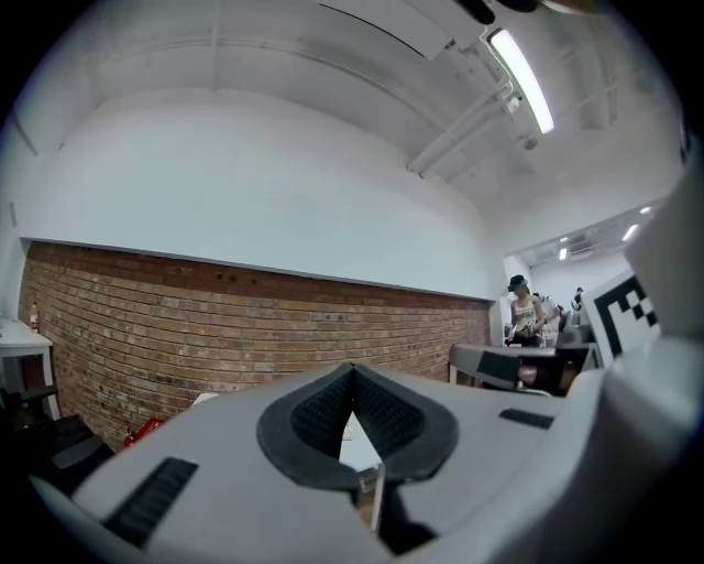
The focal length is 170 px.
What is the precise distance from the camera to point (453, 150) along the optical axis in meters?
1.37

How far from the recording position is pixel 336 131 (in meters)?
1.25

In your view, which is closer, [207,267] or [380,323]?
[207,267]

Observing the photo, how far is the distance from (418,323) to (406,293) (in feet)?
0.96

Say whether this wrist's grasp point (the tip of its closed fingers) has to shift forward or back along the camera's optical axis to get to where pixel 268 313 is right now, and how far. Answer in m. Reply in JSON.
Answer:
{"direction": "forward", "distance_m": 0.760}

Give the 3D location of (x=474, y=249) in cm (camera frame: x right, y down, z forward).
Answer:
(171.4, -45.9, 199.5)

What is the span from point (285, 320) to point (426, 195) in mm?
1874

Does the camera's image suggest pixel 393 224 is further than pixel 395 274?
Yes

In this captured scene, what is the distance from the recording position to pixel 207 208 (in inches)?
26.86

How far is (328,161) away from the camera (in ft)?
3.68

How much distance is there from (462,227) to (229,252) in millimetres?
2516

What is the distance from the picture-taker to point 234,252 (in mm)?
721

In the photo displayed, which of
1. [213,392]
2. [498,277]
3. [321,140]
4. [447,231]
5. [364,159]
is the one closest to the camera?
[213,392]

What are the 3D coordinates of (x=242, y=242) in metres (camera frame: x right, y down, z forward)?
(-0.558, -0.201, 0.747)

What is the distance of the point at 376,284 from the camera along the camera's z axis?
3.684 feet

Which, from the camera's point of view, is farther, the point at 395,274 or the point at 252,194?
the point at 395,274

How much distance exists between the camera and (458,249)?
1729 millimetres

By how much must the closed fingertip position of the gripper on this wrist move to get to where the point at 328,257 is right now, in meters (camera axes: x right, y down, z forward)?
(-0.146, -0.199, 0.843)

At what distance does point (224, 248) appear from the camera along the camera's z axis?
701 mm

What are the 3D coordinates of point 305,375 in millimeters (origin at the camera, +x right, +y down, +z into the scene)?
(-28, 57, 91)

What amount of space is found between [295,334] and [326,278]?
375 mm

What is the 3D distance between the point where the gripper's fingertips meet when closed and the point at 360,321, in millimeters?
1038

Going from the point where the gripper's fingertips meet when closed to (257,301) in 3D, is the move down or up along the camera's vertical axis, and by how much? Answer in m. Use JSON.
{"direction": "down", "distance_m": 0.053}

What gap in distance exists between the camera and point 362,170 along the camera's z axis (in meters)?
1.27

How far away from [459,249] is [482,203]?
1.71 meters

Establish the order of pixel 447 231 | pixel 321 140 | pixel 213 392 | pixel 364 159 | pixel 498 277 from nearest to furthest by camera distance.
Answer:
pixel 213 392, pixel 321 140, pixel 364 159, pixel 447 231, pixel 498 277

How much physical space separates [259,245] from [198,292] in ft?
1.42
